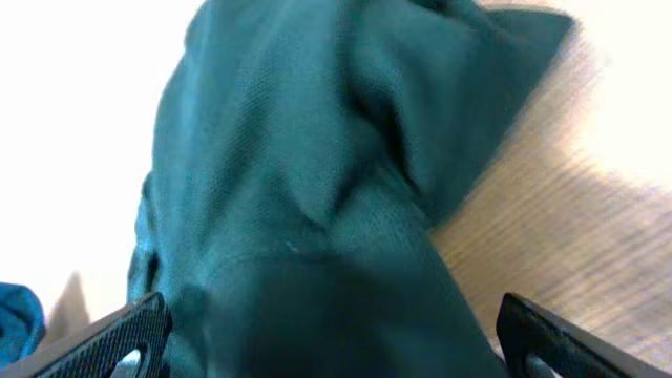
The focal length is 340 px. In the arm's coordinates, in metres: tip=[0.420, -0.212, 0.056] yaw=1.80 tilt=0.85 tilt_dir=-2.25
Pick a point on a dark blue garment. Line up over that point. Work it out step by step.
Dark blue garment: pixel (22, 315)
Going straight down, the gripper lands at: (333, 310)
Offset right in the picture ≈ -0.355 m
Offset up in the picture ≈ -0.044 m
Picture right, in the arm's axes = (cos(yaw), sin(yaw)) = (cos(1.80), sin(1.80)) = (-0.227, 0.974)
Picture up, in the arm's axes = (-sin(yaw), cos(yaw)) = (-0.974, -0.227)
Move = offset right × picture right + offset up × picture up = -0.355 × (-0.227, 0.974) + (-0.044) × (-0.974, -0.227) = (0.123, -0.336) m
Target = tip + move = (0.420, -0.212) + (0.123, -0.336) = (0.543, -0.548) m
Length of the move = √(0.123² + (-0.336)²) = 0.358 m
Lined up before moving (within 0.02 m)? 0.358 ≥ 0.02, so no
